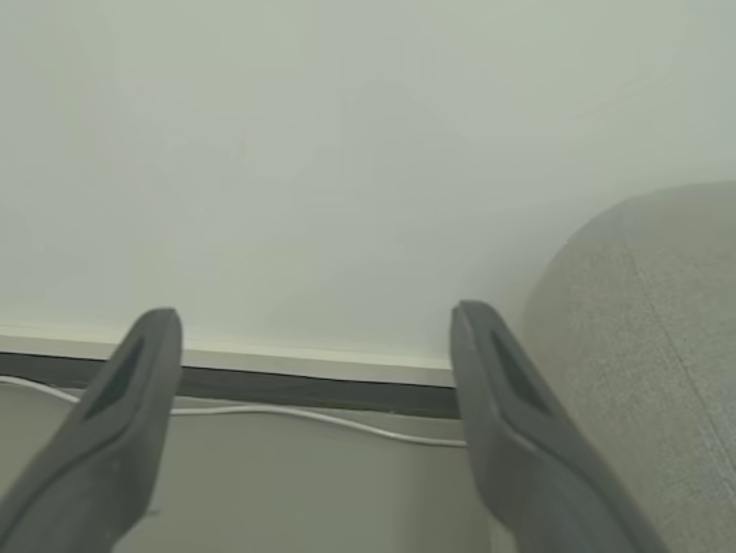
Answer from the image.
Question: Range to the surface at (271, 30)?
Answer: 0.506 m

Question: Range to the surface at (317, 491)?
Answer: 0.639 m

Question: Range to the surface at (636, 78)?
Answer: 0.518 m

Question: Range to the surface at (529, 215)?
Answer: 0.589 m

